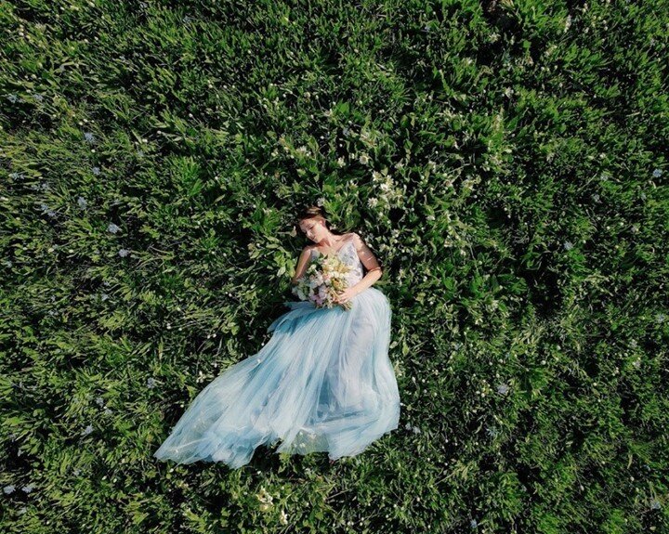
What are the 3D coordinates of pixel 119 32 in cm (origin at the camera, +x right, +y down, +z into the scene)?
(-188, -205, 364)

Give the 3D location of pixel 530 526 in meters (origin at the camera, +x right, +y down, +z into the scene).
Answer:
(1.73, 2.30, 3.69)

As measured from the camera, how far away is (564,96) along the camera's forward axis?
372 centimetres

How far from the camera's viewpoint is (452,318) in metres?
3.66

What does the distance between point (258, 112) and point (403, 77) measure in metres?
1.34

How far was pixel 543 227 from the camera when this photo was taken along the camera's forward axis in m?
3.70

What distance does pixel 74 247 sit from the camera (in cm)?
364

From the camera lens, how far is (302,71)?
146 inches

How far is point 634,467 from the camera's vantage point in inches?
150

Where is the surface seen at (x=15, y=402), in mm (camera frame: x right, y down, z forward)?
(-2749, 1168, 3584)

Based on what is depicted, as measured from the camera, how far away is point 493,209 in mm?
3766

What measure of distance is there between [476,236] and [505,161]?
2.33 ft

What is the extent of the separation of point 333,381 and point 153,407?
5.33 feet

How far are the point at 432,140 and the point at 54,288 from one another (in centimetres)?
355

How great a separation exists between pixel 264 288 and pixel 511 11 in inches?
127

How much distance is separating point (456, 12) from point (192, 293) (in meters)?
3.36

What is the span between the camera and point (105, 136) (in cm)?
370

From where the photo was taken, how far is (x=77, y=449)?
3627 mm
